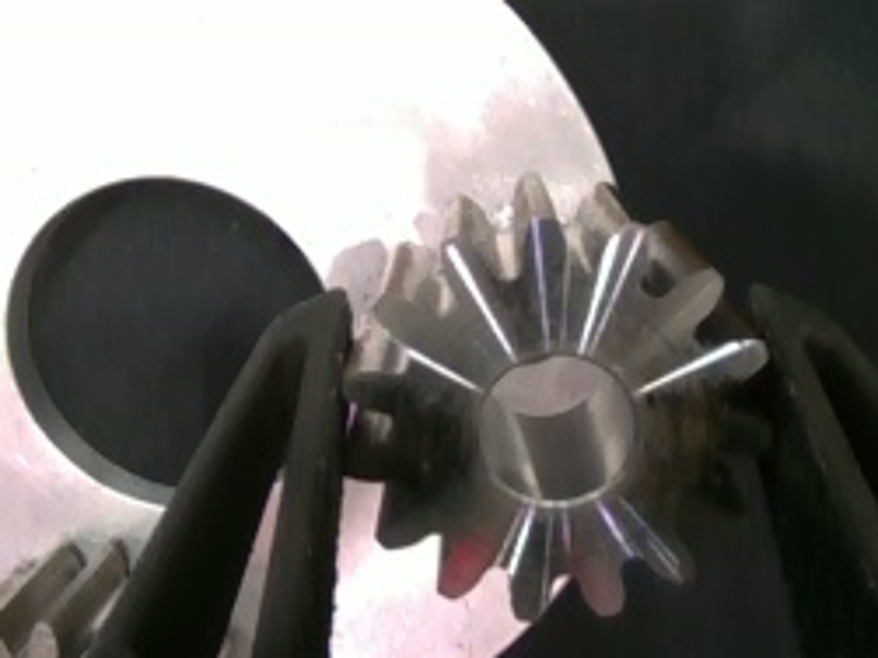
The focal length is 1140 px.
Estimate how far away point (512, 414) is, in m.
0.105
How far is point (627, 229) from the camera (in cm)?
10.7
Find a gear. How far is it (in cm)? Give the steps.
Position in the image: (536, 379)
Endpoints: (481, 580), (615, 197)
Span in pixels = √((615 - 481)² + (580 - 197)²) = 406 px
Actual span ≈ 4.1 cm
Depth = focal length × actual span / span in pixels = 1140 × 4.1 / 406 = 11.5 cm
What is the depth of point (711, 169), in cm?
15.9
